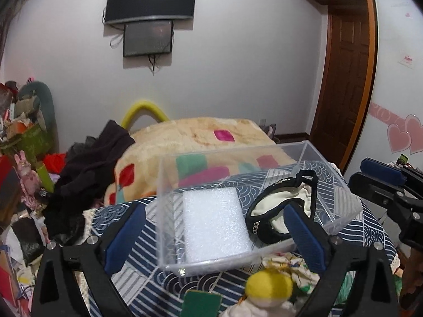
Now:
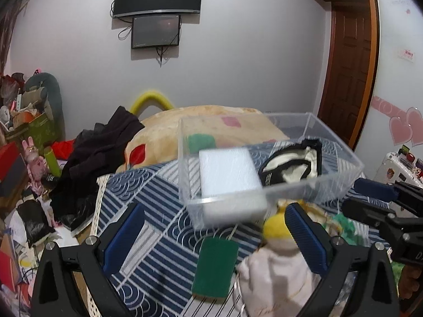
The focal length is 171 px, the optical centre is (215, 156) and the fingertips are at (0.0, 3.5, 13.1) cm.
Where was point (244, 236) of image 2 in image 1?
[229, 283]
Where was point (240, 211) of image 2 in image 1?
[223, 266]
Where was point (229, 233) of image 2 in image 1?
[213, 280]
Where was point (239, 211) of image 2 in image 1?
[222, 266]
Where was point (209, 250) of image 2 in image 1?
[192, 304]
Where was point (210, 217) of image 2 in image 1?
[193, 271]
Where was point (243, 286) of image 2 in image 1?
out of view
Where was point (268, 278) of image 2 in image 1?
out of view
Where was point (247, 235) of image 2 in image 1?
[232, 282]
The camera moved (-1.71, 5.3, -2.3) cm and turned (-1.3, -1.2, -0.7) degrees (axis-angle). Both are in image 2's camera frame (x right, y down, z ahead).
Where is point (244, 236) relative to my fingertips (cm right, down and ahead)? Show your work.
Match in image 1: (229, 283)
Lens distortion: too large to triangulate
Estimated depth ≈ 19.1 cm
Right of the camera ≈ 3.6 cm
Down from the camera ≈ 9.8 cm
Offset = (right, down, depth) - fingertips = (3.6, 9.8, 19.1) - (0.0, 3.5, 13.1) = (3.6, 6.3, 6.0) cm
Between the fingers? no
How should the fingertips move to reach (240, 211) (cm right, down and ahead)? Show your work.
Match in image 1: (223, 266)
Lens distortion: too large to triangulate
Estimated depth ≈ 18.0 cm
Right of the camera ≈ 2.7 cm
Down from the camera ≈ 6.1 cm
Offset = (right, down, depth) - fingertips = (2.7, 6.1, 18.0) - (0.0, 3.5, 13.1) = (2.7, 2.6, 4.9) cm
Between the fingers? no
